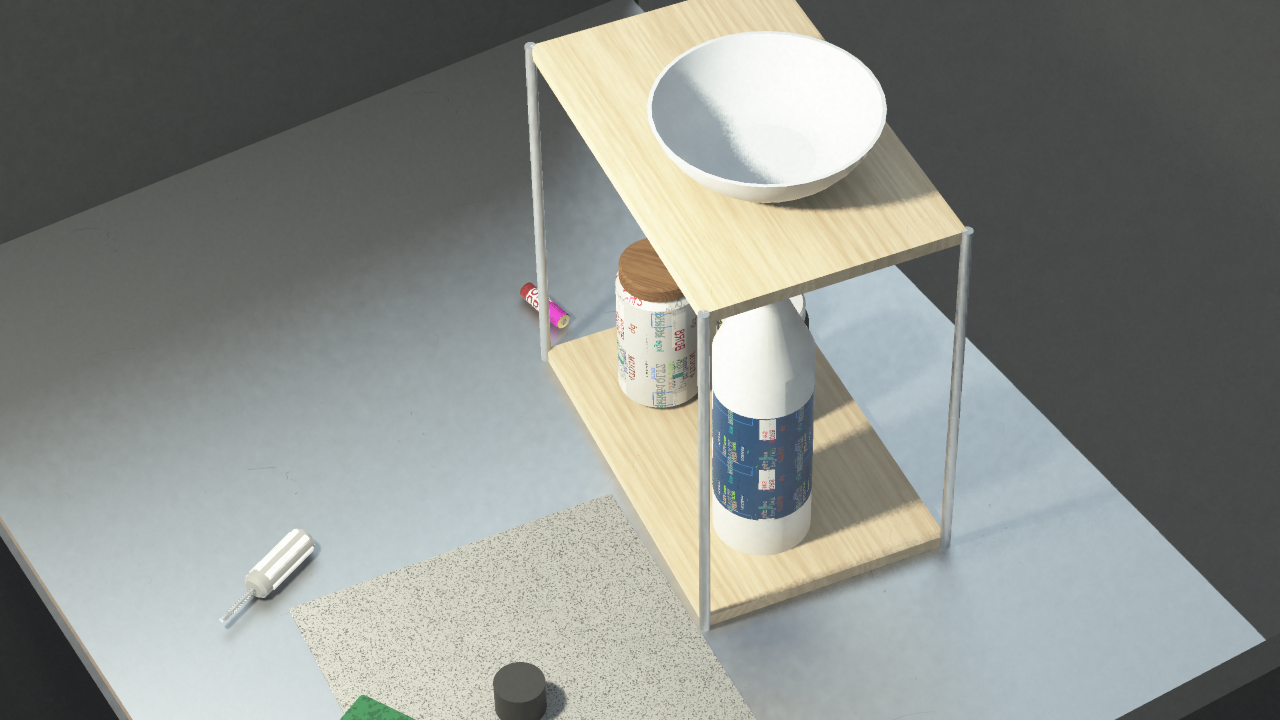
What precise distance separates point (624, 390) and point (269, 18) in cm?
46.9

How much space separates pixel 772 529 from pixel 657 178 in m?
0.310

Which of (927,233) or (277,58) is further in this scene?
(277,58)

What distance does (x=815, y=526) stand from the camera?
8.310 feet

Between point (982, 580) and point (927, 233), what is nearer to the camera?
point (927, 233)

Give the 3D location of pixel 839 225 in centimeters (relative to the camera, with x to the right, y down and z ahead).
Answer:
(14.0, -9.4, 230.6)

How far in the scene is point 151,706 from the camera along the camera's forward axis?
7.979ft

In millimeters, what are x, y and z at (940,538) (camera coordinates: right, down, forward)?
(230, 137, 2524)

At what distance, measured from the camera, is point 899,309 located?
8.913 feet

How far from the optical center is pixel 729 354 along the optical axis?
7.825 feet

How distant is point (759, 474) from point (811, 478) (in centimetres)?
6.3

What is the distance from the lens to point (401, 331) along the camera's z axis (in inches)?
106.62

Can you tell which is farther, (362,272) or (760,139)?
(362,272)

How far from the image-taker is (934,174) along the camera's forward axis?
424.6 centimetres

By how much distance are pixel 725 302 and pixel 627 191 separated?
133 mm

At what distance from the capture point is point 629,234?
2787mm

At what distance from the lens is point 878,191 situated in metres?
2.330
